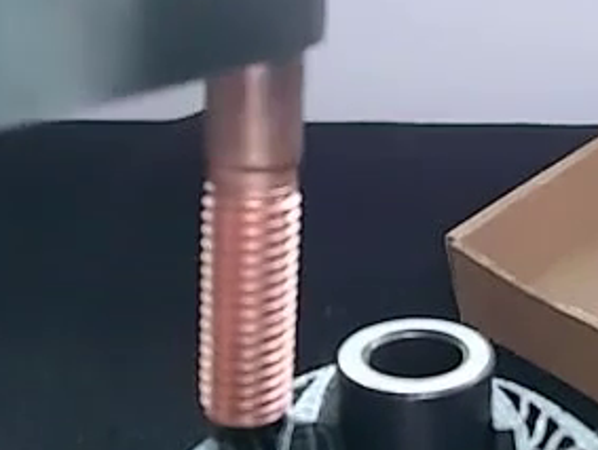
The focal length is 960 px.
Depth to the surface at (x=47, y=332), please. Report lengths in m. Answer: 0.462
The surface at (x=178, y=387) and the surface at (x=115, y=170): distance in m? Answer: 0.216
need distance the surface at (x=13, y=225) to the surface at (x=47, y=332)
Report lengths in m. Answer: 0.113
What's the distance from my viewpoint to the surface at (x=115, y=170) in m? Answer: 0.590
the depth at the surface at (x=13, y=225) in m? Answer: 0.555
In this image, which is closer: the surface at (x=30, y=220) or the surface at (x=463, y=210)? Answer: surface at (x=463, y=210)
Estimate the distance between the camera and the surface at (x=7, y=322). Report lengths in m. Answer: 0.476
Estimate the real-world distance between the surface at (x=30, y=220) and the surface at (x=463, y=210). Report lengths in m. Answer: 0.243
